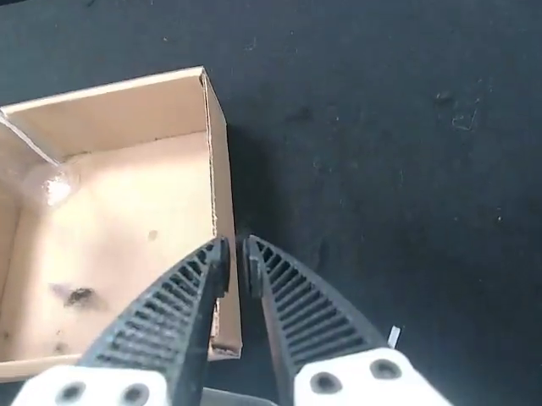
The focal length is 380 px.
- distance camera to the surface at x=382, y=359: 81 mm.
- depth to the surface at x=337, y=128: 243 mm.
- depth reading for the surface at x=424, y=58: 252 mm.
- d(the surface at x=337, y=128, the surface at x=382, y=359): 181 mm.
